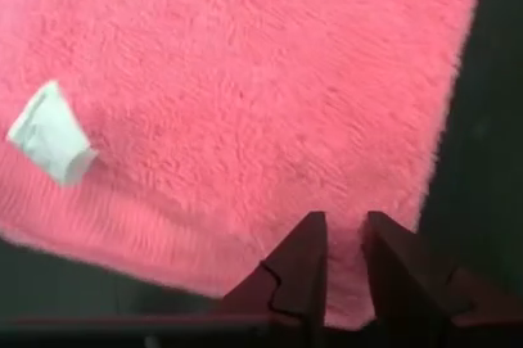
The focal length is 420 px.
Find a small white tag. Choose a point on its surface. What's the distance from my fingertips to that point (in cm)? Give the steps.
Where the fingertips would meet: pixel (347, 233), depth ≈ 11.0 cm
Small white tag: pixel (53, 138), depth ≈ 11.6 cm
Ahead = object depth − fingertip depth = 11.6 − 11.0 = 0.6 cm
Right of the fingertips ≈ -8.2 cm
Down from the fingertips ≈ -2.5 cm
Distance = √(ahead² + right² + down²) = √(0.6² + (-8.2)² + (-2.5)²) = 8.6 cm
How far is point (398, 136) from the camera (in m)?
0.123
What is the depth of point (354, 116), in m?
0.123
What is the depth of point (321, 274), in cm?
8.0
